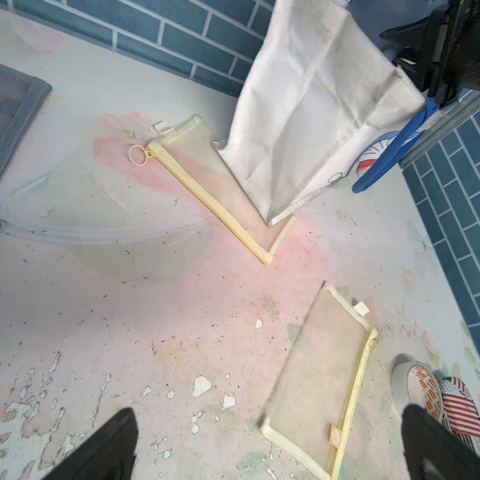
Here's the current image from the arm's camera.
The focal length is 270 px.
Query: Sighting down the gripper, is the bag @ (309, 105) within 5.1 cm of that line?
Result: no
Query: Would lining up on the yellow pouches @ (319, 375) mean heading right?
Result: yes
Query: Along the approach direction, how far must the gripper still advance to reach the bag @ (309, 105)? Answer in a sentence.
Result: Along the tool axis, the bag @ (309, 105) sits beyond the tool tip by 30.4 cm.
